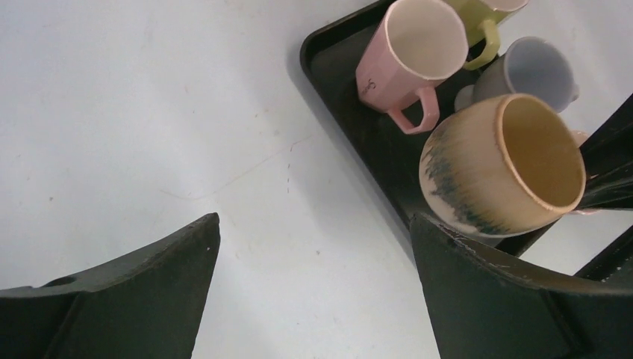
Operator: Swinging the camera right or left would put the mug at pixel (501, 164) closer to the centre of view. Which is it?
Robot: right
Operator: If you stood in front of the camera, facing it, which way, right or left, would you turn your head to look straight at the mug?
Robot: left
